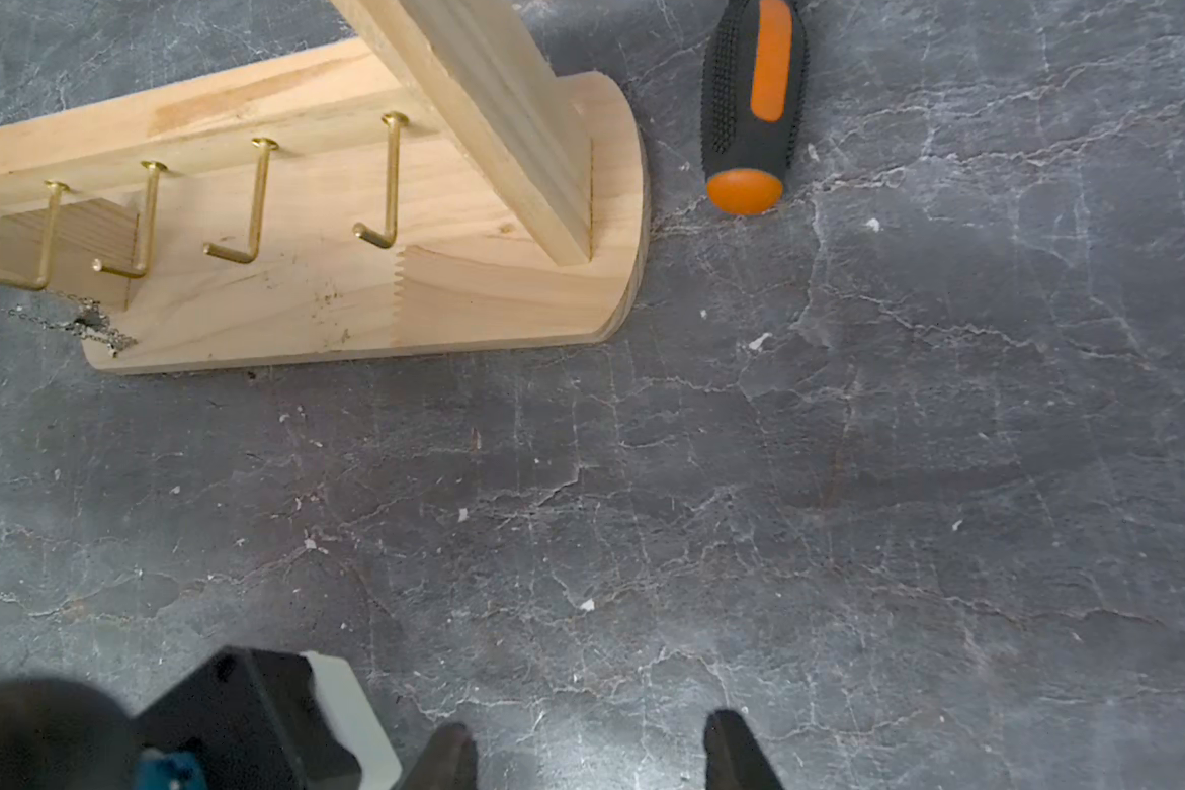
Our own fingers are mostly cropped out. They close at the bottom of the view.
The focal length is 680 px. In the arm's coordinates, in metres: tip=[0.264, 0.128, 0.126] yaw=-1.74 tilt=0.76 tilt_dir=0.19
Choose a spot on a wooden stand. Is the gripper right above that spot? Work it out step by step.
Wooden stand: pixel (509, 264)
Going straight down, the gripper lands at: (711, 669)
Offset right in the picture ~ -0.064 m
Offset up in the picture ~ 0.123 m
Picture right, in the arm's axes = (cos(yaw), sin(yaw)) = (cos(-1.74), sin(-1.74)) = (-0.168, -0.986)
Picture up, in the arm's axes = (-sin(yaw), cos(yaw)) = (0.986, -0.168)
Move = offset right * picture right + offset up * picture up = -0.064 * (-0.168, -0.986) + 0.123 * (0.986, -0.168) = (0.132, 0.042) m
Target = tip + move = (0.264, 0.128) + (0.132, 0.042) = (0.396, 0.170) m
Distance to move = sqrt(0.132**2 + 0.042**2) = 0.139 m
Lined up (within 0.02 m)? 0.139 >= 0.02, so no
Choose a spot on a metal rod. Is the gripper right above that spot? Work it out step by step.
Metal rod: pixel (394, 120)
Going straight down, the gripper lands at: (711, 669)
Offset right in the picture ~ -0.062 m
Offset up in the picture ~ 0.128 m
Picture right, in the arm's axes = (cos(yaw), sin(yaw)) = (cos(-1.74), sin(-1.74)) = (-0.168, -0.986)
Picture up, in the arm's axes = (-sin(yaw), cos(yaw)) = (0.986, -0.168)
Move = offset right * picture right + offset up * picture up = -0.062 * (-0.168, -0.986) + 0.128 * (0.986, -0.168) = (0.137, 0.040) m
Target = tip + move = (0.264, 0.128) + (0.137, 0.040) = (0.401, 0.168) m
Distance to move = sqrt(0.137**2 + 0.040**2) = 0.143 m
Lined up (within 0.02 m)? 0.143 >= 0.02, so no
